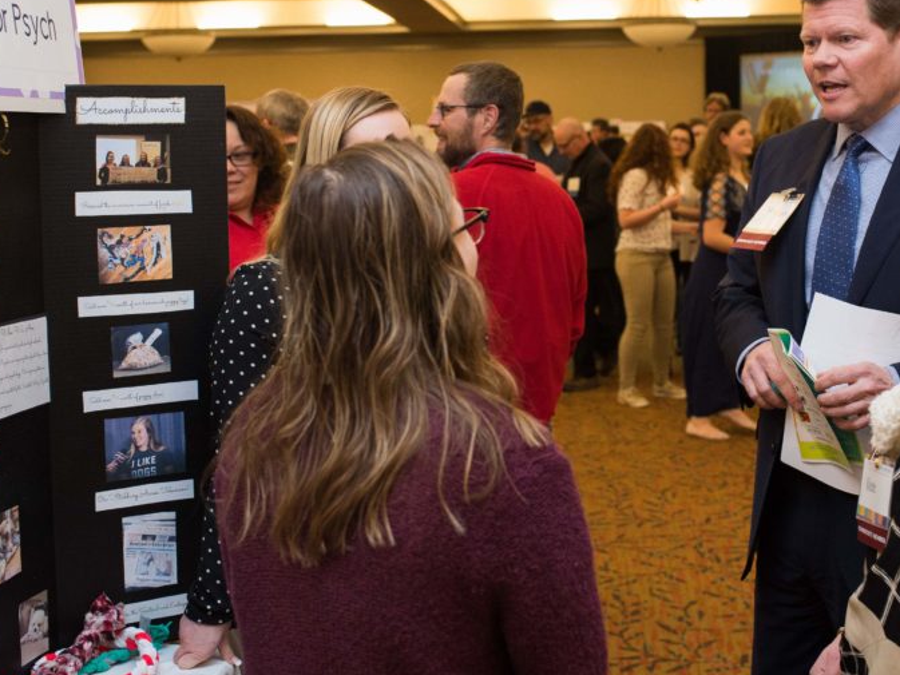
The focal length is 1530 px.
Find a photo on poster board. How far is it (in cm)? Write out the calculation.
Location: (143, 447)
Endpoints: (104, 455), (183, 436)
Span in the image = √((183 − 104)² + (455 − 436)²) = 81 px
Actual span ≈ 12.8 cm
Distance = focal length × actual span / span in the image = 1530 × 12.8 / 81 = 241.8 cm
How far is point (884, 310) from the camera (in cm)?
236.0
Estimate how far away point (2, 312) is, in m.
2.231
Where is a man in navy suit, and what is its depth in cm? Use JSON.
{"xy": [839, 261], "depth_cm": 248.9}
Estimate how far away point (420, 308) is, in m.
1.724
